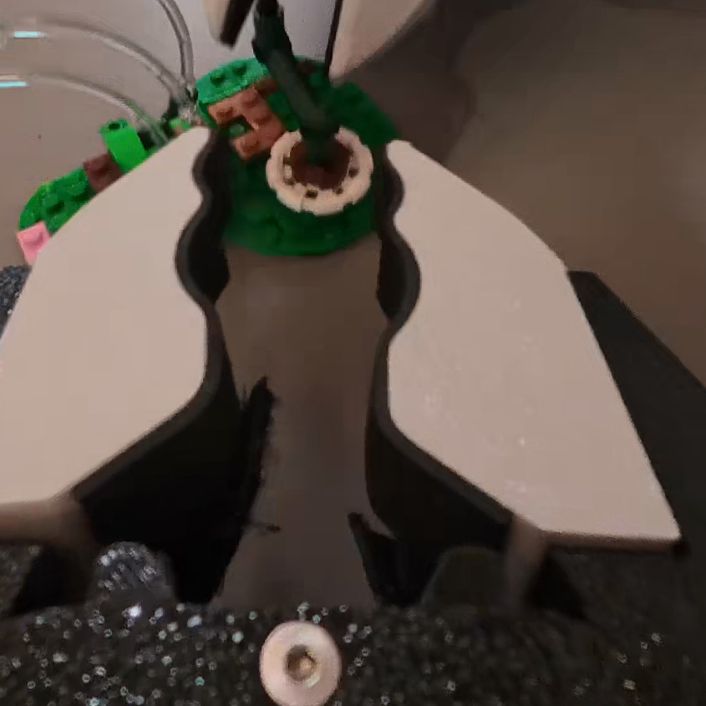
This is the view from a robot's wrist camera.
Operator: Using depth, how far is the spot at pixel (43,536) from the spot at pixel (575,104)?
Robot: 7.9 inches
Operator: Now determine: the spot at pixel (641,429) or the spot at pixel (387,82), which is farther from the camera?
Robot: The spot at pixel (387,82)
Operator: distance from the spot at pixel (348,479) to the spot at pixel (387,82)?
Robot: 5.0 inches
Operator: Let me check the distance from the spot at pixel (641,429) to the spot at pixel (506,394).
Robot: 0.5 inches
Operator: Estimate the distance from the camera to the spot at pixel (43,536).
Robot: 2.6 inches
